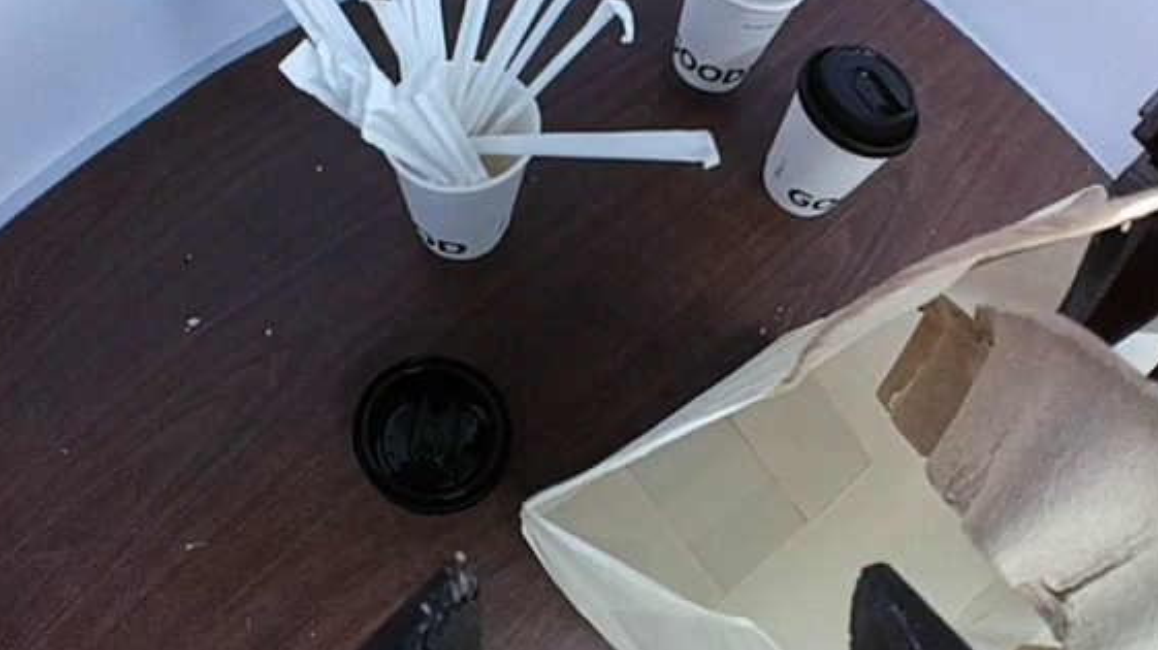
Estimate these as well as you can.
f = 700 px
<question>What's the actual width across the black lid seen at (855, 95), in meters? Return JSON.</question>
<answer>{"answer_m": 0.085}</answer>
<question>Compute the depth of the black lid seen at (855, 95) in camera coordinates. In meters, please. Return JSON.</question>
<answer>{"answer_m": 0.425}</answer>
